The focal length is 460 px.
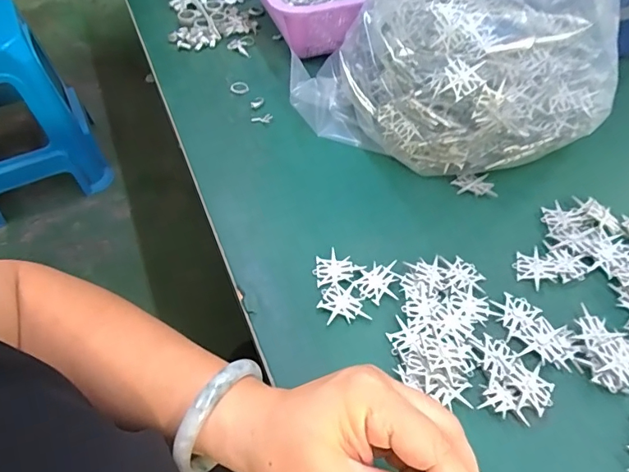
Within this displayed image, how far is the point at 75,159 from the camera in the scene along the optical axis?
125.2cm

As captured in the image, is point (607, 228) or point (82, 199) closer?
point (607, 228)

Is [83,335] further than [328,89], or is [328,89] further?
[328,89]

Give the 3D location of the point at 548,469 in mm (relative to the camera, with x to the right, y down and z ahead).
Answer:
(142, 142, 302)

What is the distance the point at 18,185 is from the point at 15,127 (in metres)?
0.38

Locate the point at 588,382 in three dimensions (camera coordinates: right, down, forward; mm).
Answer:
(184, 99, 335)

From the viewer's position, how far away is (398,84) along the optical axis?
403 mm

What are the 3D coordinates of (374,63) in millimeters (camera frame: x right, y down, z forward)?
(58, -168, 447)

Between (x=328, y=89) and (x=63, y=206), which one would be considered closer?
(x=328, y=89)

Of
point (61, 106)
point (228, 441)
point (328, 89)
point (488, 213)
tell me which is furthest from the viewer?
point (61, 106)

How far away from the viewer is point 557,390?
1.089ft

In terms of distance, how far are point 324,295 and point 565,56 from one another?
0.30 m

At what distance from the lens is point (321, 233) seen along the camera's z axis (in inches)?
15.89

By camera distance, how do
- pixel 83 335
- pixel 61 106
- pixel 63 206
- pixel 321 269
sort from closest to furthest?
pixel 83 335 < pixel 321 269 < pixel 61 106 < pixel 63 206

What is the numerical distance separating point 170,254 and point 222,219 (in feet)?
2.93

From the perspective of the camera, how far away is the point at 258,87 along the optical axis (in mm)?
519

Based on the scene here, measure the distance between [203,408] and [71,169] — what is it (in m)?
1.21

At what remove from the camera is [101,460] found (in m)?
0.20

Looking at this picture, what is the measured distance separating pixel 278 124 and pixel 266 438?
339 millimetres

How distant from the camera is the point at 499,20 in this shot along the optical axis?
42.2cm

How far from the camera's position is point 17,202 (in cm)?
126.7

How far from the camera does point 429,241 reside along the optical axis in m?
0.41

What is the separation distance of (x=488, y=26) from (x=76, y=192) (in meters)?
1.26
